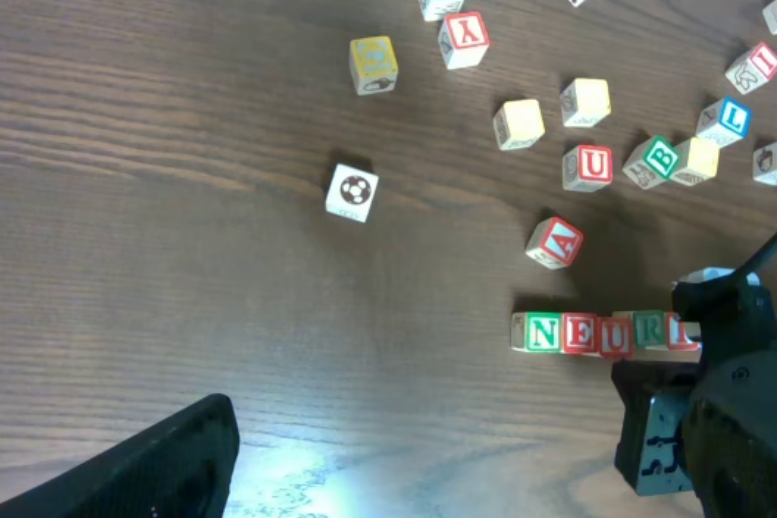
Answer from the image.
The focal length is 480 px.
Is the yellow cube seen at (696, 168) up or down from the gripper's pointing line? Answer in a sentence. For pointing at the yellow cube seen at (696, 168), the required vertical shift in the gripper frame is down.
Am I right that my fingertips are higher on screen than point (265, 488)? Yes.
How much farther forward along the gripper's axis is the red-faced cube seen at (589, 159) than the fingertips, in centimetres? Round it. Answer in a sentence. Along where the gripper points, the separation between its tips and the red-faced cube seen at (589, 159) is 31 centimetres.
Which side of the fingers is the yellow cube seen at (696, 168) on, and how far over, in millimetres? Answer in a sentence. Seen from the wrist camera, the yellow cube seen at (696, 168) is offset from the fingertips by 209 millimetres right.
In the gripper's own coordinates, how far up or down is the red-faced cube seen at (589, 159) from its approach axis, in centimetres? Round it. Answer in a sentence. The gripper's vertical error to the red-faced cube seen at (589, 159), expressed in its own frame, is 3 centimetres down.
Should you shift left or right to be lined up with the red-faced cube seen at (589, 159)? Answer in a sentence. To line up with the red-faced cube seen at (589, 159), the gripper must shift right.
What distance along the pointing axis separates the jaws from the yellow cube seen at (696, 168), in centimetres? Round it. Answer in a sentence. Ignoring sideways offset, the yellow cube seen at (696, 168) is ahead of the fingertips along the tool axis by 34 centimetres.
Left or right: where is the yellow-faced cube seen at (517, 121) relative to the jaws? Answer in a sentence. From the hand's current position, the yellow-faced cube seen at (517, 121) is to the right.
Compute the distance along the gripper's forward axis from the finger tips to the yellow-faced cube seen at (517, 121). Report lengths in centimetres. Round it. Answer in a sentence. For the fingertips to be even with the yellow-faced cube seen at (517, 121), the arm must advance 32 centimetres.
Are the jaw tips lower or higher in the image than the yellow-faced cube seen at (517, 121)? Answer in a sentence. The jaw tips are lower in the image.
